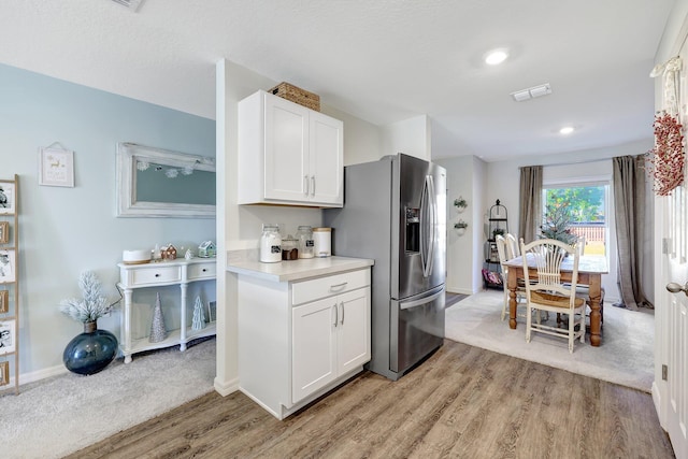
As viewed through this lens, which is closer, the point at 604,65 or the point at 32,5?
the point at 32,5

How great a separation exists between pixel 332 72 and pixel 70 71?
2.08m

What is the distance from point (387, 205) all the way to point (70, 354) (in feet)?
9.22

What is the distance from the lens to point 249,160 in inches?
87.6

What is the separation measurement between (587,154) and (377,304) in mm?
4918

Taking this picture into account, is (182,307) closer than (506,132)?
Yes

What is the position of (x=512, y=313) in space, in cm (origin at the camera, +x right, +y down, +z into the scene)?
(199, 99, 358)

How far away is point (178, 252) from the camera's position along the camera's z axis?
10.7 feet

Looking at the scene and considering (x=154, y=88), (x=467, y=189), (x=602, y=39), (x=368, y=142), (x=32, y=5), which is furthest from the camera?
(x=467, y=189)

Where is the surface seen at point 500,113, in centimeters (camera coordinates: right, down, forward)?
(175, -130, 338)

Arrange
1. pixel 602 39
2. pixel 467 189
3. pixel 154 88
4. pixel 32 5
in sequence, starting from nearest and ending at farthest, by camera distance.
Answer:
pixel 32 5 → pixel 602 39 → pixel 154 88 → pixel 467 189

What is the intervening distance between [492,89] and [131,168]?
3487 mm

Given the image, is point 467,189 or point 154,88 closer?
point 154,88

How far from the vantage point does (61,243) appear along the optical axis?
2.57 m

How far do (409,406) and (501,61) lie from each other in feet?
8.62

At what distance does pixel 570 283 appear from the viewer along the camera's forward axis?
3.37m

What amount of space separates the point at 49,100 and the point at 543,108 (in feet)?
15.2

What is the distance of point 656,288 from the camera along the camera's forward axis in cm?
214

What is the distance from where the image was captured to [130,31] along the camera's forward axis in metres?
1.94

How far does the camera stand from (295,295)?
1.92 meters

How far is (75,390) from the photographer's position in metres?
2.28

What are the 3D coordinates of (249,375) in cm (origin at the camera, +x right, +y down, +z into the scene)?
(-69, 107, 221)

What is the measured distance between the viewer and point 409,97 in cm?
296
